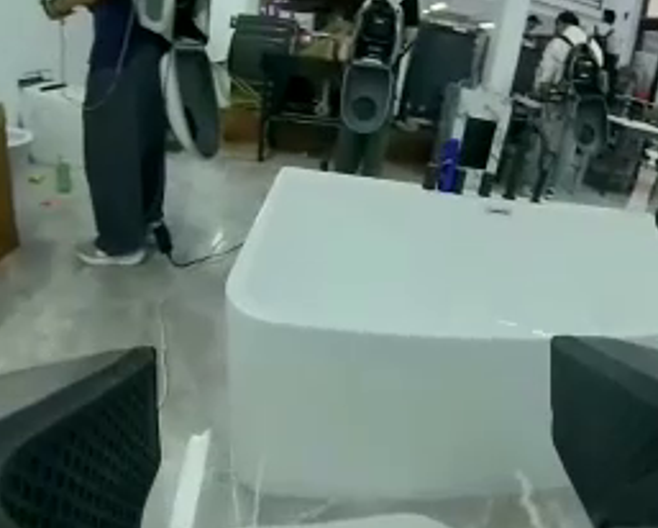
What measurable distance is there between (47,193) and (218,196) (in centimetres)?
103.3

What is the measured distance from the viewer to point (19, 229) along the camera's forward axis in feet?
5.45

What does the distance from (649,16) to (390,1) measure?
593.8 cm

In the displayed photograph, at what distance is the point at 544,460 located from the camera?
85.5cm

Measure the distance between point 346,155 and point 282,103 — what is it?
2.950ft

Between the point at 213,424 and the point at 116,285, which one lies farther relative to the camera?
the point at 116,285

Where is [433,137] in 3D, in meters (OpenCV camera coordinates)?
(0.965, -1.140, 3.315)

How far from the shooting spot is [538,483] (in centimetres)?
91.8

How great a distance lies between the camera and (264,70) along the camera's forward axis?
101.16 inches

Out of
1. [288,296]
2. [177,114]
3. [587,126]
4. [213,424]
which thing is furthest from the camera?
[587,126]

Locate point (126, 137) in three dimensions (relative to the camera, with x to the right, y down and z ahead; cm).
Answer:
(-75.6, -43.3, 129.6)

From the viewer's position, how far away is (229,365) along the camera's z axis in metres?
0.73

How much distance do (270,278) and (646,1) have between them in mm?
7545

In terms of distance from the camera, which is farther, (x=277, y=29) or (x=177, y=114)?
(x=277, y=29)

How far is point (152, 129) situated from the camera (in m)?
1.37

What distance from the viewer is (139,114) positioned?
1.28 m

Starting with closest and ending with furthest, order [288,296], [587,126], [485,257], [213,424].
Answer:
[288,296] < [485,257] < [213,424] < [587,126]

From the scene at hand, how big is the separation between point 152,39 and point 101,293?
97.2 centimetres

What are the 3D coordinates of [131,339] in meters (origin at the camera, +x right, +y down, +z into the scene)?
(-0.657, 0.273, 1.276)

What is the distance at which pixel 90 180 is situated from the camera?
1372 mm

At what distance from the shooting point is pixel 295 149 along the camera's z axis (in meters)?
3.24

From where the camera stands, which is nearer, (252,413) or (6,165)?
(252,413)

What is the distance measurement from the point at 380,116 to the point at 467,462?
202.7 centimetres
